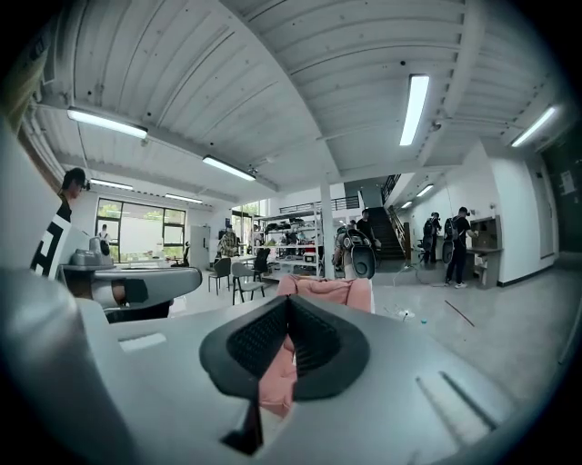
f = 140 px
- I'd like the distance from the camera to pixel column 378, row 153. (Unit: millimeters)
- 2323 millimeters
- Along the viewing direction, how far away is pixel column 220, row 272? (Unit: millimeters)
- 2575 millimeters
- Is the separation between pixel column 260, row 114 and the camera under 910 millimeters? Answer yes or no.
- no
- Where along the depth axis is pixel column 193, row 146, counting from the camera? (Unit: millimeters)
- 1845 millimeters
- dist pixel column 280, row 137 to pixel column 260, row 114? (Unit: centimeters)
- 54.7 centimeters
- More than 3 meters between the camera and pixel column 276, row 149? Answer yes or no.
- no
